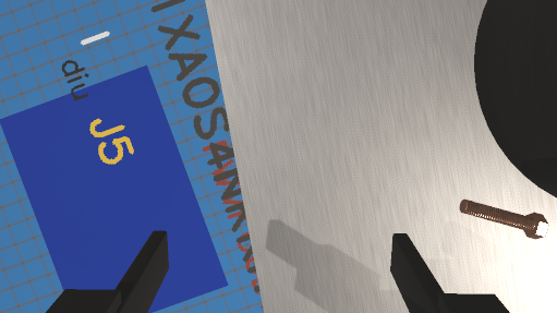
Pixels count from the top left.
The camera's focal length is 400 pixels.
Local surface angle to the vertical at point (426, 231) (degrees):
90
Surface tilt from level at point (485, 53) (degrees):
88
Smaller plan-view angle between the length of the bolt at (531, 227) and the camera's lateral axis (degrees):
15
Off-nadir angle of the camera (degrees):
6
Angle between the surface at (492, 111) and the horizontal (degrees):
88
